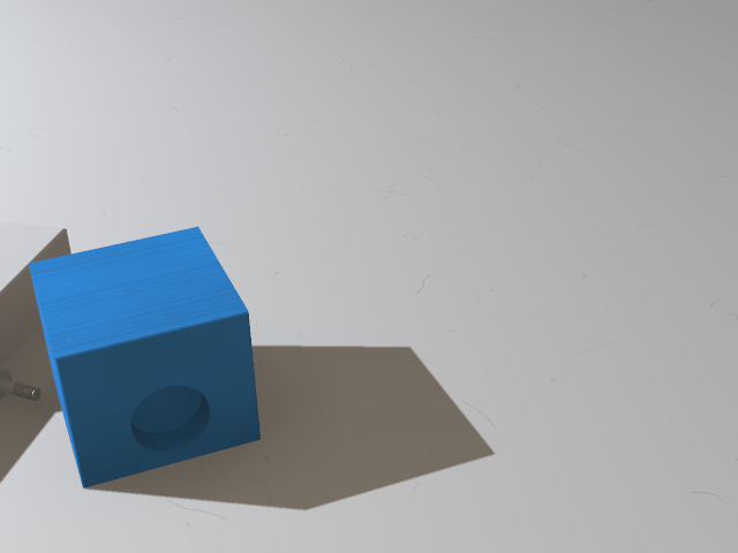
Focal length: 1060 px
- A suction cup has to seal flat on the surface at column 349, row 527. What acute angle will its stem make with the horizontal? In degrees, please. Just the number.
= 90
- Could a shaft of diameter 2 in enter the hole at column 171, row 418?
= no
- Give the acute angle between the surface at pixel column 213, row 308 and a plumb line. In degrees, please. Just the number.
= 90
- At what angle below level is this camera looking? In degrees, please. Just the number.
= 32
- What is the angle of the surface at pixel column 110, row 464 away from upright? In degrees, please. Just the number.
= 0
